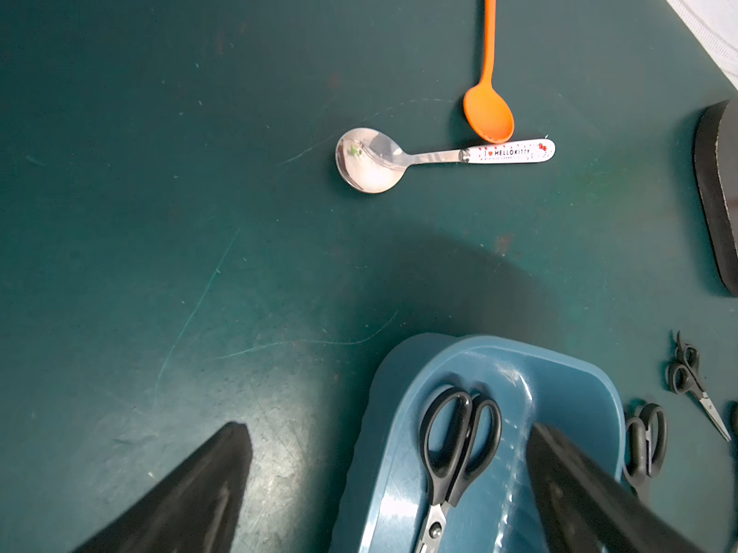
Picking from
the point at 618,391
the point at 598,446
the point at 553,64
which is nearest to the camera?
the point at 598,446

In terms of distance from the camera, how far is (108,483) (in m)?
0.163

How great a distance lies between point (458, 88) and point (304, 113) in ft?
0.367

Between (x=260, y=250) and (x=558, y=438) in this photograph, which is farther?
(x=260, y=250)

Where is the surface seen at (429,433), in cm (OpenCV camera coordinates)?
(4.0, 9.6, 20.2)

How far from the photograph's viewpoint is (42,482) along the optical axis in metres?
0.155

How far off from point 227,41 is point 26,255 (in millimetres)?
136

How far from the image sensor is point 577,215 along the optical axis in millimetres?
253

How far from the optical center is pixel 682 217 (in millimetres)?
299

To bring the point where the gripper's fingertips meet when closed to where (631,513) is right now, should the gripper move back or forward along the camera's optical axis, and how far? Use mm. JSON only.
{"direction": "back", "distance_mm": 36}

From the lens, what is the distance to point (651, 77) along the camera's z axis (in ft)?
0.915

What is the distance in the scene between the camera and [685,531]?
1.028ft

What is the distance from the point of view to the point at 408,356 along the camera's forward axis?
0.558 feet

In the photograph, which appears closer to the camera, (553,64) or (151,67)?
(151,67)

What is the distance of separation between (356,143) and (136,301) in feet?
0.446

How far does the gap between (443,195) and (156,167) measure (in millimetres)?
168

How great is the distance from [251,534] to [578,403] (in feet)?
0.707

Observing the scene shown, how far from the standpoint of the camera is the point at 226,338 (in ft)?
0.576

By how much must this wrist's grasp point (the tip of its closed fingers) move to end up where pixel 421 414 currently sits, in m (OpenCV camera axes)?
(0.029, 0.038, 0.112)

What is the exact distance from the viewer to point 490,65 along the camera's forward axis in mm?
213

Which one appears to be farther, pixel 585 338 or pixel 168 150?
pixel 585 338

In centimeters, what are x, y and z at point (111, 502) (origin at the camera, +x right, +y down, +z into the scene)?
(-12.5, 10.4, 16.3)

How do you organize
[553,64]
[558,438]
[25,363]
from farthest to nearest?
[553,64] > [25,363] > [558,438]

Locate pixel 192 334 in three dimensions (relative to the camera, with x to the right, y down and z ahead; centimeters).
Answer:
(-9.2, 2.8, 17.1)

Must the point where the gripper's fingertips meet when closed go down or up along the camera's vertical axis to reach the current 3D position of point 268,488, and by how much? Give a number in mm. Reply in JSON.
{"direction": "down", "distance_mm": 65}

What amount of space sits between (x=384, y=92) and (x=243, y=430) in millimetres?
191

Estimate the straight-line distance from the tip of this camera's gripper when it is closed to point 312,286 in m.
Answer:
0.109
